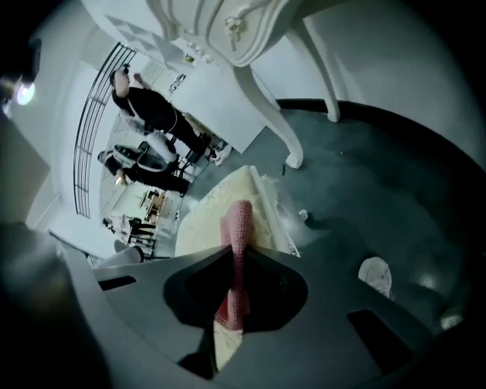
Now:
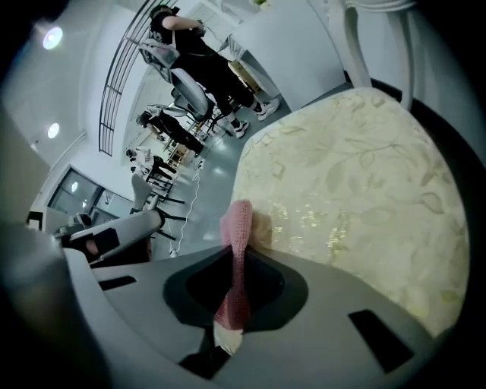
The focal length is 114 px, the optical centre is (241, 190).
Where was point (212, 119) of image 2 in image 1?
[179, 169]
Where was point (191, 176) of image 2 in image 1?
[171, 229]
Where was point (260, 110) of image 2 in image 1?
[215, 156]
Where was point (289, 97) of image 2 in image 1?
[234, 142]
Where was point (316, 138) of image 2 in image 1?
[195, 238]
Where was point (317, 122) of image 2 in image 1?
[198, 223]
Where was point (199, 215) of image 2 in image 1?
hidden
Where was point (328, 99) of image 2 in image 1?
[208, 195]
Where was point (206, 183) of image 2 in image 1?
hidden
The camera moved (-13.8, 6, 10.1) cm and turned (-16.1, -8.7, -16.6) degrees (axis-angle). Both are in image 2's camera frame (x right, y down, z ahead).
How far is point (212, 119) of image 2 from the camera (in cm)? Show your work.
Same point in image 1: (179, 169)
Lens distortion: too large to triangulate
Estimated depth ≈ 224.6 cm
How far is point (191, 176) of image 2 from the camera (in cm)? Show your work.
Same point in image 1: (171, 229)
Lens distortion: too large to triangulate
Estimated depth ≈ 192.3 cm
